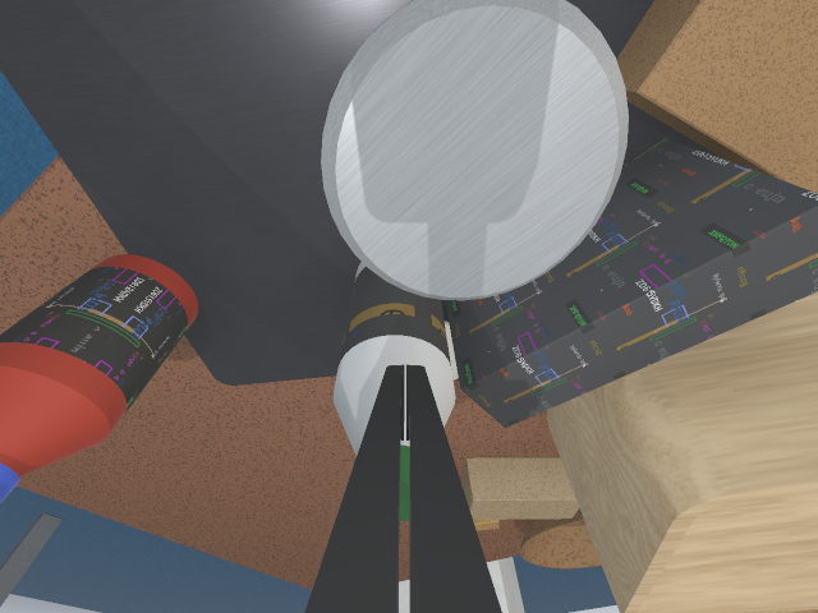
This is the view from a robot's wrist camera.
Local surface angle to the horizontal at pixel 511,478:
90°
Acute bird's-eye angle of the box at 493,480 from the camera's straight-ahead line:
87°
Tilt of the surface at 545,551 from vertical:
42°
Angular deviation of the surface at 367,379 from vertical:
27°
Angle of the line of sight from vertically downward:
37°
